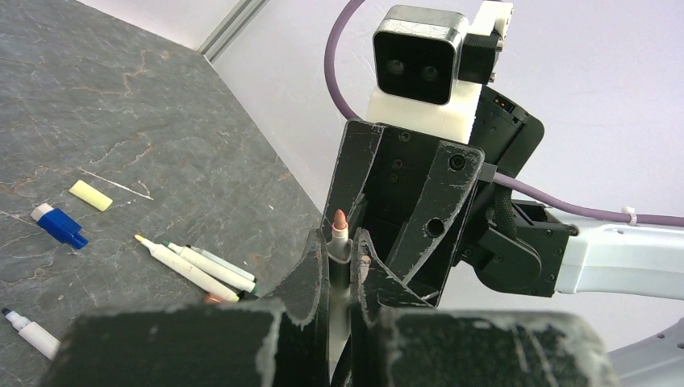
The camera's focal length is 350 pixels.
point (x=465, y=118) camera range (millimetres): 187
closest between point (x=84, y=349) and point (x=40, y=107): point (x=84, y=349)
Euclidean point (x=465, y=118)–point (x=130, y=182) (millimetres): 325
estimated depth of point (x=442, y=107) (millimetres): 189
sensor-to-point (x=155, y=242) distance (millimetres): 326
straight-line distance point (x=40, y=107) to point (x=196, y=240) (millimetres): 186
